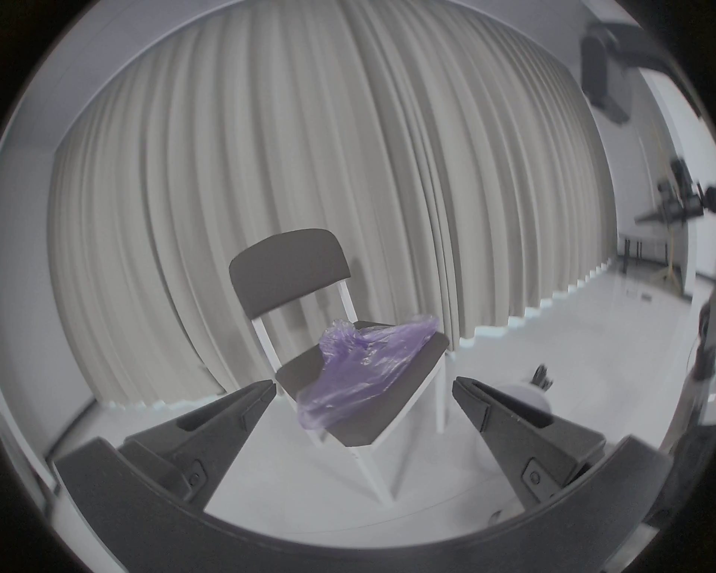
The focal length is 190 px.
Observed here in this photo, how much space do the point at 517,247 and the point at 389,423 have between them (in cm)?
123.9

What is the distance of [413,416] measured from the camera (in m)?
0.708

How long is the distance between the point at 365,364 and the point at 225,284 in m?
0.829

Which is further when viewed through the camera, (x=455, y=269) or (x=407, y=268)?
(x=455, y=269)

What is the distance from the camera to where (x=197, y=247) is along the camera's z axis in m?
0.763

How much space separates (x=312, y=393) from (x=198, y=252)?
908 mm

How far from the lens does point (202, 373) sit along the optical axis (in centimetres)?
95.0

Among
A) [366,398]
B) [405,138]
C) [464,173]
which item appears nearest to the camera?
[366,398]

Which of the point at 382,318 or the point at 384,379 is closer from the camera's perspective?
the point at 384,379

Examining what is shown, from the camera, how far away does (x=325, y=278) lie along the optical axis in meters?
0.654

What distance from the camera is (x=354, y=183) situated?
0.805 meters

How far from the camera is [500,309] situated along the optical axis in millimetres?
1035

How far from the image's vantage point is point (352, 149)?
0.801m

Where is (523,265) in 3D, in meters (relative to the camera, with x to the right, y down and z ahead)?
(1.031, -0.138, 0.975)

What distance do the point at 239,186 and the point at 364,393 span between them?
3.182 feet

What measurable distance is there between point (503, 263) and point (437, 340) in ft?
2.763

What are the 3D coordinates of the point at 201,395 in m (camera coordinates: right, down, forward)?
(-1.062, 0.731, 0.971)

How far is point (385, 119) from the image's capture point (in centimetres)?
79.2

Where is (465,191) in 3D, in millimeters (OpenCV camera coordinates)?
(571, -512, 886)

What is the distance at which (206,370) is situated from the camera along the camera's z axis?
95.4 cm

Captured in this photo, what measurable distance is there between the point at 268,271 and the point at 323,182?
1.836 feet

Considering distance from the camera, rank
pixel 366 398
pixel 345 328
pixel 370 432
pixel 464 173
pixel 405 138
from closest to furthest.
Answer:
1. pixel 370 432
2. pixel 366 398
3. pixel 345 328
4. pixel 405 138
5. pixel 464 173

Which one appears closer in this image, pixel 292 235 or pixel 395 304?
pixel 292 235
